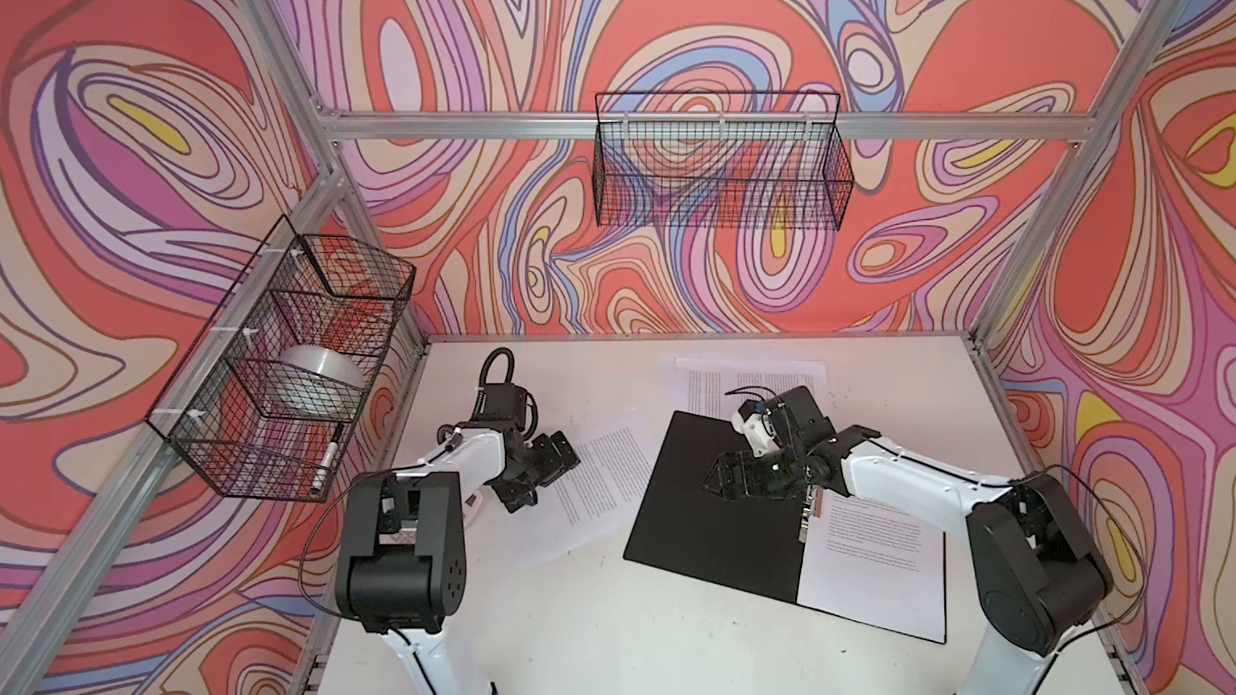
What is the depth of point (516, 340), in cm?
126.9
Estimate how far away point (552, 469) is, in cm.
89.9
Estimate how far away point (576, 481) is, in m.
1.015
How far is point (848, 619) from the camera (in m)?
0.863
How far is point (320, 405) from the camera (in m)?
0.745
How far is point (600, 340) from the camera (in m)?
1.277
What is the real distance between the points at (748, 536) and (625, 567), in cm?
20.2
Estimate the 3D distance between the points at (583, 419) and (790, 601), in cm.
48.4
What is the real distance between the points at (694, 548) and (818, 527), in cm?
20.7
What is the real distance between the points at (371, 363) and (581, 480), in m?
0.390
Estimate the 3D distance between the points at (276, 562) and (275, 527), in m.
0.049
